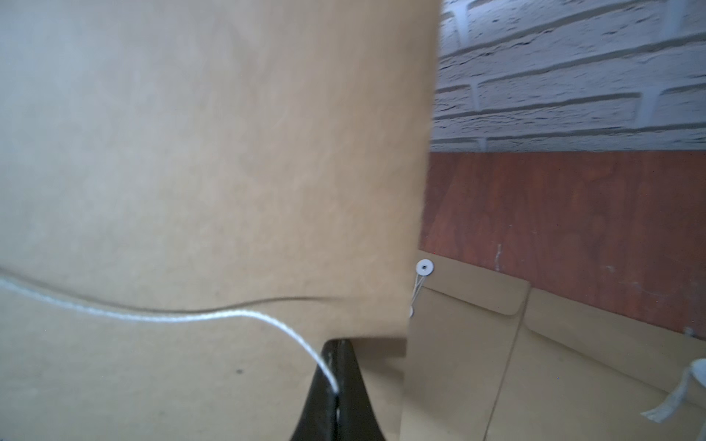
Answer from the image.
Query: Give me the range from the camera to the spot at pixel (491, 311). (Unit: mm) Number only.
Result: 277
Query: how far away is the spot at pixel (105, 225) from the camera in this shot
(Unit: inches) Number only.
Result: 2.7
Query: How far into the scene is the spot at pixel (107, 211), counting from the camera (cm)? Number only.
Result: 6.5
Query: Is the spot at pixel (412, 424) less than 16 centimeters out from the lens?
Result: No.
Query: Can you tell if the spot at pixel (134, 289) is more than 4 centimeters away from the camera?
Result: Yes.
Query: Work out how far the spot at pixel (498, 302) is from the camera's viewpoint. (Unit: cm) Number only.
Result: 27.9
